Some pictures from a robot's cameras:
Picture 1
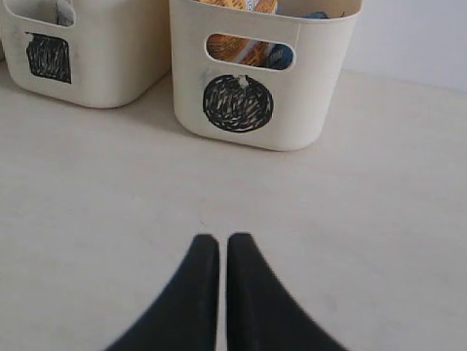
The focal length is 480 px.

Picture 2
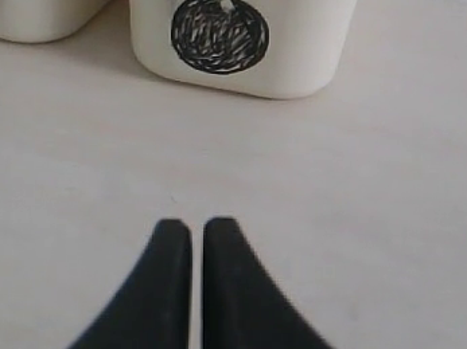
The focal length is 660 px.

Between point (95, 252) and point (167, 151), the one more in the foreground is point (95, 252).
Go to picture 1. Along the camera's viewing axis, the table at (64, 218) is 38.5 cm out.
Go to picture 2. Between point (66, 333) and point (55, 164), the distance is 12.1 cm.
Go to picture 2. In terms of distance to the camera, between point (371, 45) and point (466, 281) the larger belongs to point (371, 45).
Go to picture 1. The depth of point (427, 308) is 34.8 cm.
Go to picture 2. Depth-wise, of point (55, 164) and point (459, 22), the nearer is point (55, 164).
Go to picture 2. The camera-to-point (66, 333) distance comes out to 32.0 cm.
